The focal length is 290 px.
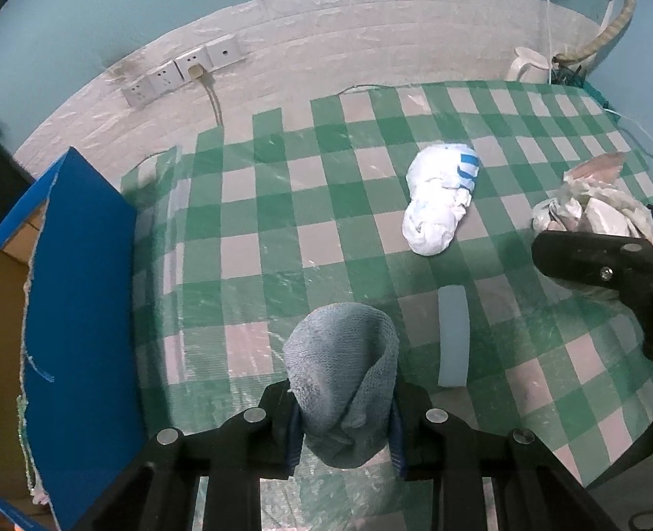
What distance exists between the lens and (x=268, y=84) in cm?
69.9

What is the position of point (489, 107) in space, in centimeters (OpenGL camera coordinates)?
(17.8, 18.1, -25.7)

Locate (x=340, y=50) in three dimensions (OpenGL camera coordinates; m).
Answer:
(0.028, 0.587, -0.643)

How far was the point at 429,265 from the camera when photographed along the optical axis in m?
0.206

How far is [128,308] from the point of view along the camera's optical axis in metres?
0.217

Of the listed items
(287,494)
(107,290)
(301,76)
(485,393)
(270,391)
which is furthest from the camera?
(301,76)

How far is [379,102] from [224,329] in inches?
9.84

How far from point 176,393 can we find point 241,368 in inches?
2.19

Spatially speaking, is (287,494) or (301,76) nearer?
(287,494)

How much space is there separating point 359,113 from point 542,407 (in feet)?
0.968

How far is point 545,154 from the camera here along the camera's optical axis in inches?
9.35

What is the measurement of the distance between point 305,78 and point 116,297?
0.757 meters

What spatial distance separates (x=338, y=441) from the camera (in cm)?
8.4

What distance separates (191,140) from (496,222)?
300 millimetres

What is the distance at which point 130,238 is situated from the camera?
0.246m

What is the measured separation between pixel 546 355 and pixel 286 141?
282 mm

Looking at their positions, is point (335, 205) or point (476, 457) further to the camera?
point (335, 205)

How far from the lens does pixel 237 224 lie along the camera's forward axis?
22.3 centimetres

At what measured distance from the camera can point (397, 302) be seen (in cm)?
19.6

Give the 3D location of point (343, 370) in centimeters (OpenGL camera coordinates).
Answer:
(0.5, -3.2, -8.6)

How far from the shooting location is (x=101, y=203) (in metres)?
0.204

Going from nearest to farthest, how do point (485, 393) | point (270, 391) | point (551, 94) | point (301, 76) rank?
point (270, 391), point (485, 393), point (551, 94), point (301, 76)

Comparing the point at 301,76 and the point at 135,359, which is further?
the point at 301,76
